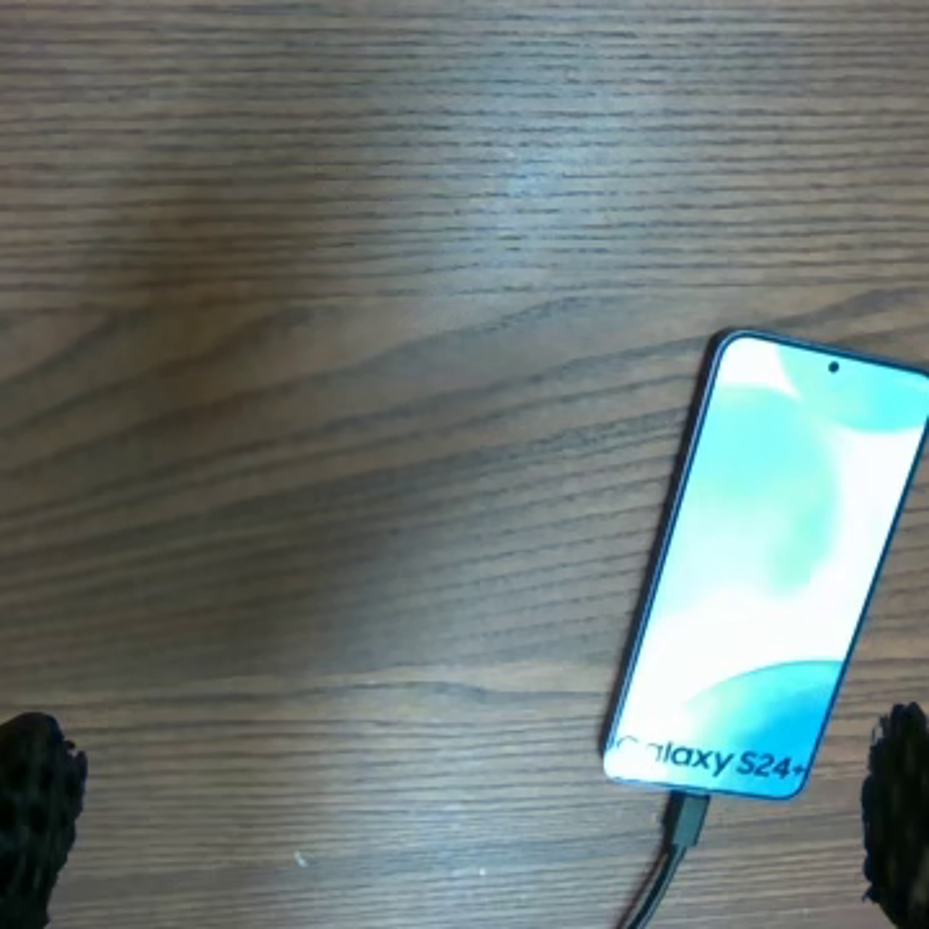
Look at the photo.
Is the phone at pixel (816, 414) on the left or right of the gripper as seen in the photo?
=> I'd say right.
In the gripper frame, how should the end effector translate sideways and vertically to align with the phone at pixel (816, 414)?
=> It's 10.5 cm right and 2.8 cm down in the gripper's frame.
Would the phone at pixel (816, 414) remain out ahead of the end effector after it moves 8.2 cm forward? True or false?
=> true
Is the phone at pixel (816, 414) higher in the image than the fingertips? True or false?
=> True.
